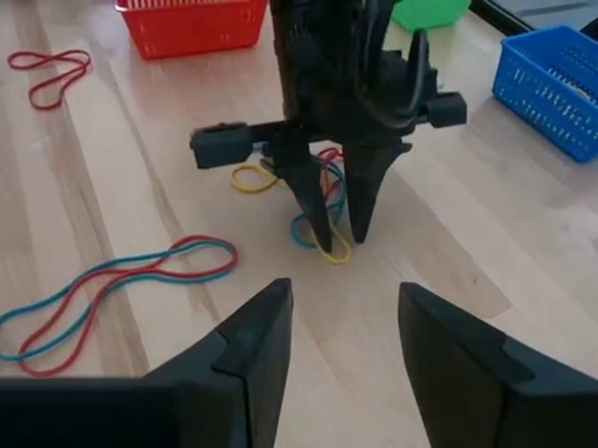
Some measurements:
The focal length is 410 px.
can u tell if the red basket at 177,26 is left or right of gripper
left
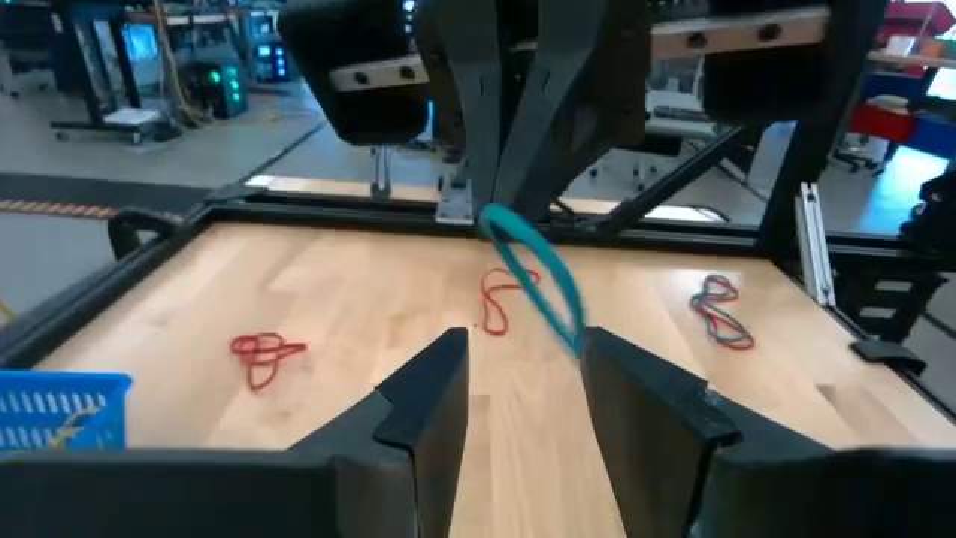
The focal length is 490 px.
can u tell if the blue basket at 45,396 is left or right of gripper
left
